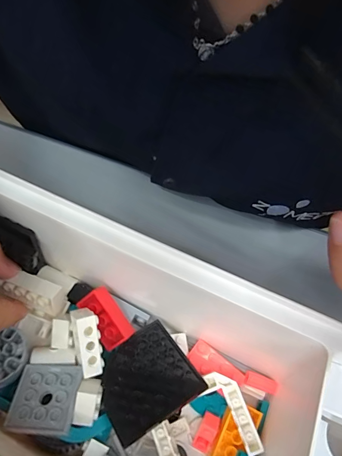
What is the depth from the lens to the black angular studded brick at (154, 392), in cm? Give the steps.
Edge pixels: (104, 412), (183, 352)
Actual size across the line of sight ≈ 5.0 cm
Size in the image = √((183 − 104)² + (412 − 352)²) = 99 px
Focal length ≈ 340 px
Depth = focal length × actual size ÷ size in the image = 340 × 5.0 ÷ 99 = 17.2 cm
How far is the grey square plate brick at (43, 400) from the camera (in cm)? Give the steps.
Edge pixels: (51, 364), (34, 435)
Actual size across the line of sight ≈ 3.5 cm
Size in the image = √((51 − 34)² + (435 − 364)²) = 73 px
Depth = focal length × actual size ÷ size in the image = 340 × 3.5 ÷ 73 = 16.3 cm
